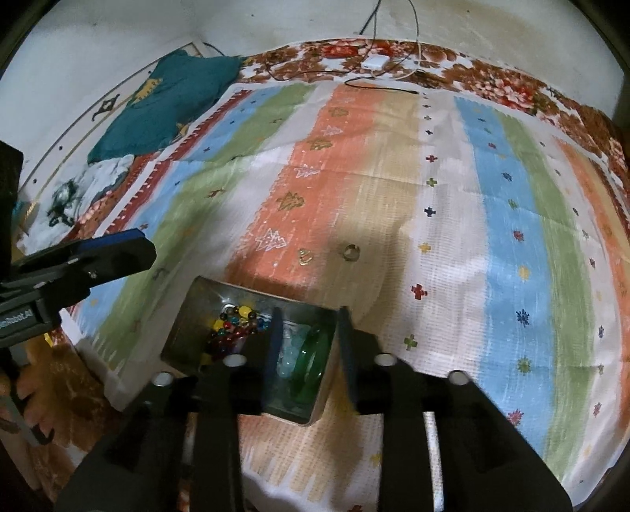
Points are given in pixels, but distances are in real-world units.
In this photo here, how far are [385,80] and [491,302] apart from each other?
645 millimetres

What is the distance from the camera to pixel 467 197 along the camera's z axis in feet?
0.939

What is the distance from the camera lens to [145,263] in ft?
0.360

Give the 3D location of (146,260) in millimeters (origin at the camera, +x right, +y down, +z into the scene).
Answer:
(-92, 1, 110)

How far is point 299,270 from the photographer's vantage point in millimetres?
275

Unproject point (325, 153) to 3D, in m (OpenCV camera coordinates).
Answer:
(0.020, -0.175, 0.378)

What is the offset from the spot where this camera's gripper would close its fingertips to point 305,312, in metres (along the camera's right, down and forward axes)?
(-0.008, 0.008, 0.067)

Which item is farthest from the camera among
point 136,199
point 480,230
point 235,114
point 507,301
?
point 235,114

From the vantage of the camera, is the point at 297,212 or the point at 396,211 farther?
the point at 297,212

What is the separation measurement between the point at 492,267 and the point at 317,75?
729mm

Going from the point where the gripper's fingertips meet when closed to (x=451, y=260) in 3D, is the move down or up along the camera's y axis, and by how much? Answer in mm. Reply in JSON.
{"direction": "up", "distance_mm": 34}

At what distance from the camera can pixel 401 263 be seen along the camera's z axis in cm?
25.9

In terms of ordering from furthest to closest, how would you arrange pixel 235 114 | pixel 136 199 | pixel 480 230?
1. pixel 235 114
2. pixel 136 199
3. pixel 480 230

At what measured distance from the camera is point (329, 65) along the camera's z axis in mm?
632

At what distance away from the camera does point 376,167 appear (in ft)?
1.135

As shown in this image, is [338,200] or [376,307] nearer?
[376,307]

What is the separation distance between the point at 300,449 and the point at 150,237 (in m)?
0.386

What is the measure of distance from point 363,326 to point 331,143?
0.308 meters

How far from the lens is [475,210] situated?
0.274 meters

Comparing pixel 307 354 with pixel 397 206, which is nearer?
pixel 307 354

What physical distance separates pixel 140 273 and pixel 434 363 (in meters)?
0.407

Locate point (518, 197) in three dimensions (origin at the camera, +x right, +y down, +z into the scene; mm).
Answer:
(324, -96, 272)

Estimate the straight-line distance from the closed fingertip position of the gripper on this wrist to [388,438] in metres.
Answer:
0.084

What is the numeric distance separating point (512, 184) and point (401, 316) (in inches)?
12.01

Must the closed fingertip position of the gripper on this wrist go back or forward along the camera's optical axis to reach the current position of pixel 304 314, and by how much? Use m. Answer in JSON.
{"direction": "forward", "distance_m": 0.074}

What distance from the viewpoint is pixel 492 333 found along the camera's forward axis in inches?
7.67

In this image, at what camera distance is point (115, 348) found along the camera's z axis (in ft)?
0.791
